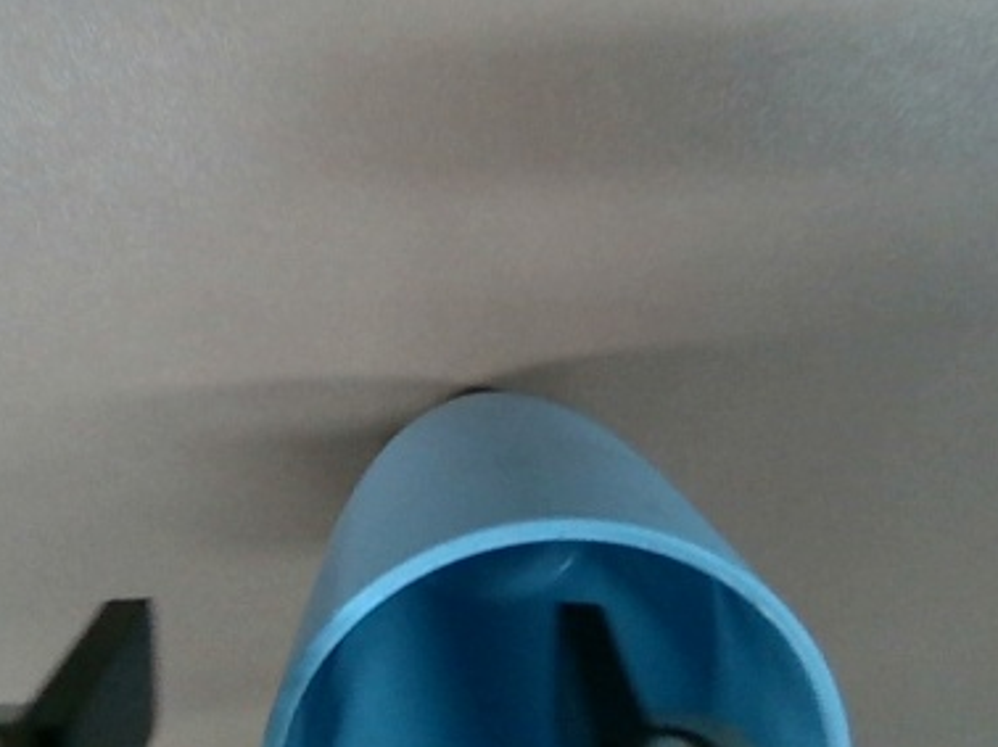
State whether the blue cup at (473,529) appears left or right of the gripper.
right
